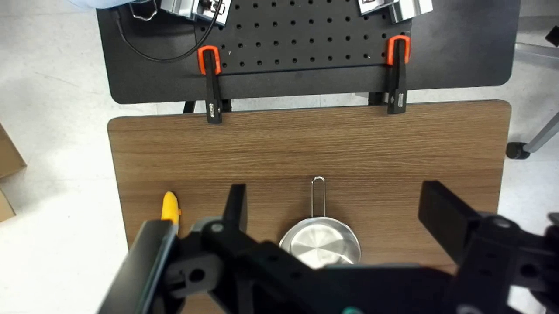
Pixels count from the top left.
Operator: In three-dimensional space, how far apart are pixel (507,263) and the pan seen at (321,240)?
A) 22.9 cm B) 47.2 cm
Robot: B
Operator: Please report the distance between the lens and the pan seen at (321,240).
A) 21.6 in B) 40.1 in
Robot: A
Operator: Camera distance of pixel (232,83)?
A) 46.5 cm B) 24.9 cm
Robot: A
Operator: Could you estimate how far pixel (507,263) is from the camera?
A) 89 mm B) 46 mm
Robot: A
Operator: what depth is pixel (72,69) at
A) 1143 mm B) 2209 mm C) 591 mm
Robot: A
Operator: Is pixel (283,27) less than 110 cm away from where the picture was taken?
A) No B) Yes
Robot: B
